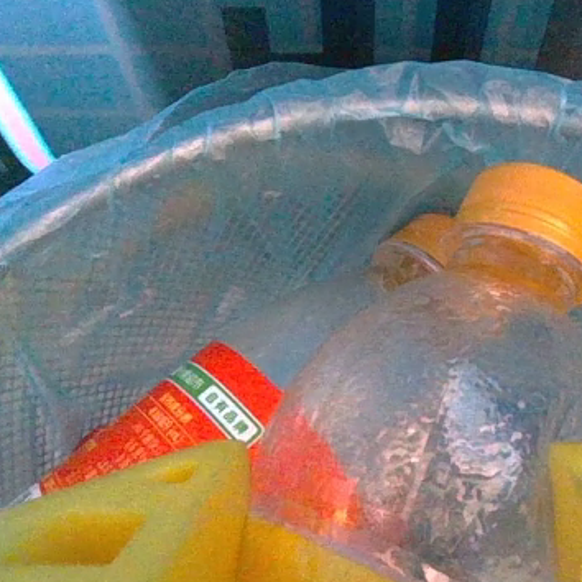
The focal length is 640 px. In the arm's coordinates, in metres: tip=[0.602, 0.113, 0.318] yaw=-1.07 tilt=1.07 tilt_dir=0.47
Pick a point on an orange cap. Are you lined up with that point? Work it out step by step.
Orange cap: pixel (528, 216)
Where the gripper would land if lowered straight down: (391, 479)
Error right in the picture: about 0.028 m
Error up in the picture: about 0.053 m
Picture right, in the arm's axes = (cos(yaw), sin(yaw)) = (cos(-1.07), sin(-1.07)) = (0.480, -0.877)
Picture up, in the arm's axes = (-sin(yaw), cos(yaw)) = (0.877, 0.480)
Move = error right * picture right + error up * picture up = 0.028 * (0.480, -0.877) + 0.053 * (0.877, 0.480) = (0.060, 0.001) m
New position = tip + move = (0.602, 0.113) + (0.060, 0.001) = (0.662, 0.114) m
Distance to move = sqrt(0.060^2 + 0.001^2) = 0.060 m
Lined up (within 0.02 m)? 0.060 >= 0.02, so no
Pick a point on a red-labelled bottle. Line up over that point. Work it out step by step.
Red-labelled bottle: pixel (161, 426)
Where the gripper would land if lowered straight down: (391, 479)
Error right in the picture: about -0.045 m
Error up in the picture: about 0.018 m
Picture right, in the arm's axes = (cos(yaw), sin(yaw)) = (cos(-1.07), sin(-1.07)) = (0.480, -0.877)
Picture up, in the arm's axes = (-sin(yaw), cos(yaw)) = (0.877, 0.480)
Move = error right * picture right + error up * picture up = -0.045 * (0.480, -0.877) + 0.018 * (0.877, 0.480) = (-0.006, 0.048) m
New position = tip + move = (0.602, 0.113) + (-0.006, 0.048) = (0.596, 0.161) m
Distance to move = sqrt((-0.006)^2 + 0.048^2) = 0.048 m
Lined up to begin with (within 0.02 m)? 0.048 >= 0.02, so no
